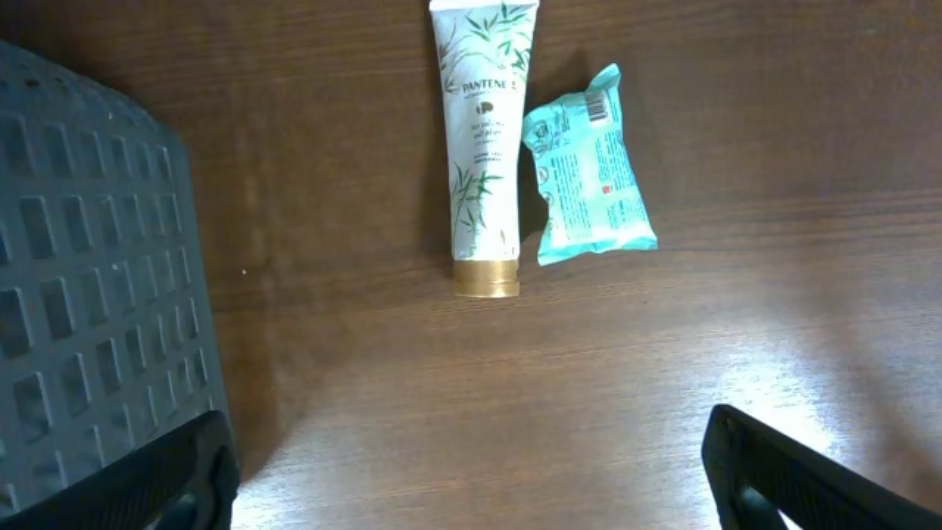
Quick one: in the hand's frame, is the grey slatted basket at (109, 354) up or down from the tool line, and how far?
down 7.6 cm
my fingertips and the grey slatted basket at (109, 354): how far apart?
23.8 cm
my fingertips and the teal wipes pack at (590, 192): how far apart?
26.5 cm
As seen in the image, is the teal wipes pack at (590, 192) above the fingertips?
yes
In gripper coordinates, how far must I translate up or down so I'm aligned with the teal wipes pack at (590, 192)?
down 2.8 cm
